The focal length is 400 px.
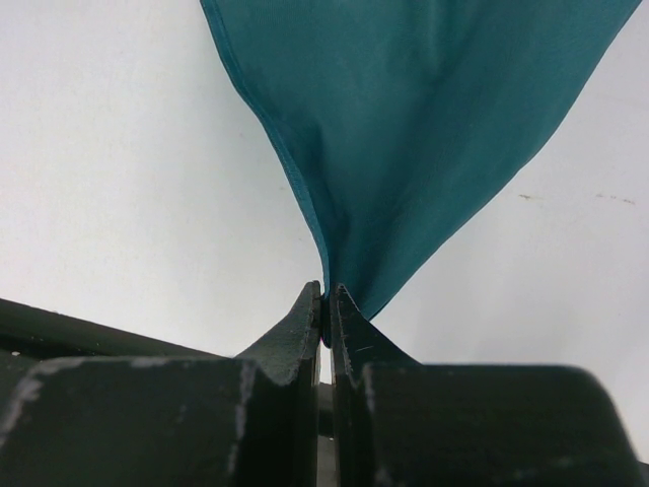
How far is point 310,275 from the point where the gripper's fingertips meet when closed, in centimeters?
14.2

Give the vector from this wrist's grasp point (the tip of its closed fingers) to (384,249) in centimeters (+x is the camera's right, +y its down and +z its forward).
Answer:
(3.7, -1.3, 9.4)

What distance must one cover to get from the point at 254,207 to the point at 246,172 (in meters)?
0.024

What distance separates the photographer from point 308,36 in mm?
247

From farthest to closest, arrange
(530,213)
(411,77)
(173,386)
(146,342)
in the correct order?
1. (146,342)
2. (530,213)
3. (411,77)
4. (173,386)

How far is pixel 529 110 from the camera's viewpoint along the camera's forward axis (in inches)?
9.27

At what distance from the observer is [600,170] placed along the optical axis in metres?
0.265

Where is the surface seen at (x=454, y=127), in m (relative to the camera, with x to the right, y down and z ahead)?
(0.077, -0.069, 0.240)

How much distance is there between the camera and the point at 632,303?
280 mm

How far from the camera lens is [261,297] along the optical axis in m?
0.296

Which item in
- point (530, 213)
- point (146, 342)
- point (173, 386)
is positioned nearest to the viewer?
point (173, 386)

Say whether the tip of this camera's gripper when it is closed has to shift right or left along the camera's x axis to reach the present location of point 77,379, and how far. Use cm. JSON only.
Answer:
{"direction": "left", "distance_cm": 2.1}

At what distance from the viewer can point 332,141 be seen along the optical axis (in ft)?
0.819

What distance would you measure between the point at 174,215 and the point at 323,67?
14.5 centimetres

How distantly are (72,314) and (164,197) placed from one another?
0.391ft

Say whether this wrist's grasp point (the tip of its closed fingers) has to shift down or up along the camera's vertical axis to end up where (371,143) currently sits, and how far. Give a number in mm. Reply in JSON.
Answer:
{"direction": "up", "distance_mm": 78}

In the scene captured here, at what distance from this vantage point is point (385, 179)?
245 millimetres

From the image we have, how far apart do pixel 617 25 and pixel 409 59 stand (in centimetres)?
12.0

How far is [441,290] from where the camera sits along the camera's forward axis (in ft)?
0.946

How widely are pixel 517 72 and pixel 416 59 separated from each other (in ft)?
0.192

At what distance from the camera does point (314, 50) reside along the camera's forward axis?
0.247 m

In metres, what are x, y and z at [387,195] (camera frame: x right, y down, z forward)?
(0.037, -0.029, 0.245)

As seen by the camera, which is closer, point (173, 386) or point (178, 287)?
point (173, 386)

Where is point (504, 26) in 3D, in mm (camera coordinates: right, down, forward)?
(102, -123, 228)

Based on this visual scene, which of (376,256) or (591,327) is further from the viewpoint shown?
(591,327)

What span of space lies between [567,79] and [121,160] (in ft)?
0.962

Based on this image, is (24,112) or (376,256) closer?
(376,256)
